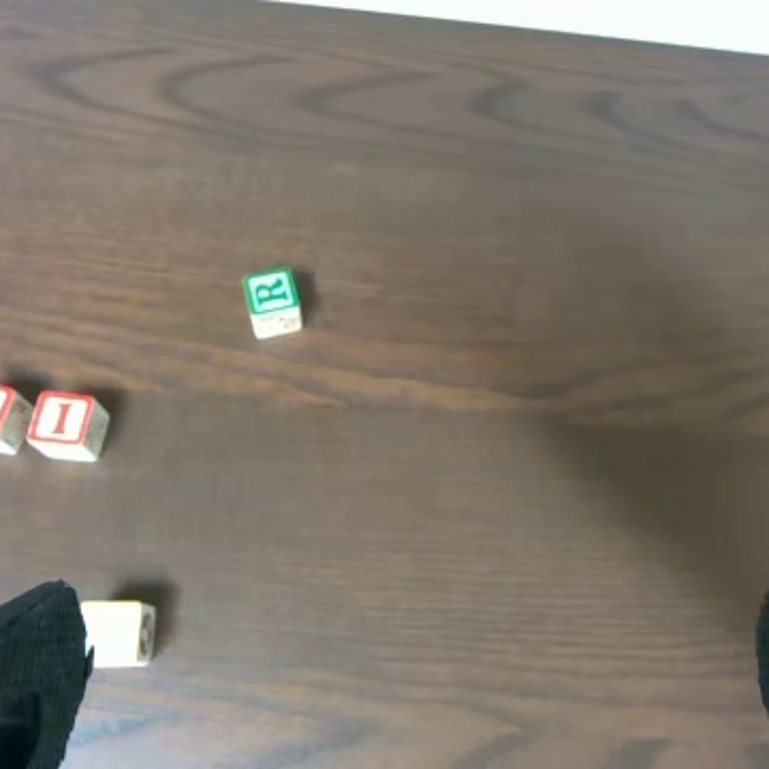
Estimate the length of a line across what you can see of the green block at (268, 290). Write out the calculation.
Actual span ≈ 3.1 cm
Edges: (245, 296), (295, 285)
Span in the image = √((295 − 245)² + (296 − 285)²) = 51 px
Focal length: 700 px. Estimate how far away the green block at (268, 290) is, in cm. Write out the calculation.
Depth = focal length × actual span ÷ span in the image = 700 × 3.1 ÷ 51 = 42.5 cm
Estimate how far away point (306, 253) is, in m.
0.47
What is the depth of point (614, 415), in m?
0.45
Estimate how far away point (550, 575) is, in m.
0.40
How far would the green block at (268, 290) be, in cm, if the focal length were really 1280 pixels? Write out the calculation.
Depth = focal length × actual span ÷ span in the image = 1280 × 3.1 ÷ 51 = 77.8 cm
